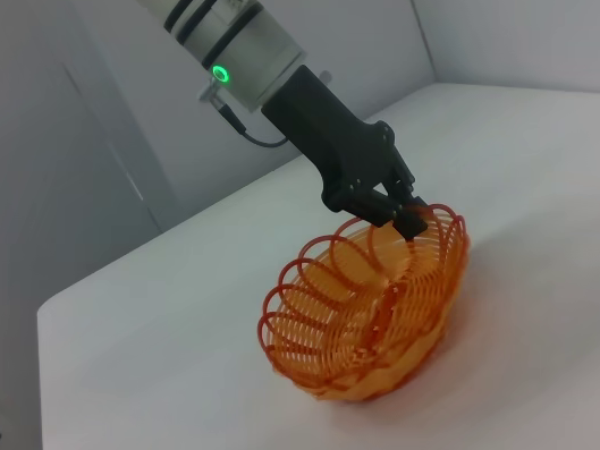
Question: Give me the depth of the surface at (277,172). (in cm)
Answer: It's 89.2cm away.

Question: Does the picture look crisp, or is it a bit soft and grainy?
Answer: A bit soft and grainy

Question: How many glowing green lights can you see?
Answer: One

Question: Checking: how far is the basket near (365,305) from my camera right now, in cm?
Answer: 48.4cm or so.

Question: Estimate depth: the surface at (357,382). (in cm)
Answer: Depth: 39.4cm.

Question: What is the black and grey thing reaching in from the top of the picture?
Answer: A robot arm with a gripper

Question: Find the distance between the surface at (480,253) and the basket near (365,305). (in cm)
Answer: The distance is about 9.5cm.

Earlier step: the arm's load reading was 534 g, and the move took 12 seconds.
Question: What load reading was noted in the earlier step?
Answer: The load reading noted earlier was 534 g.

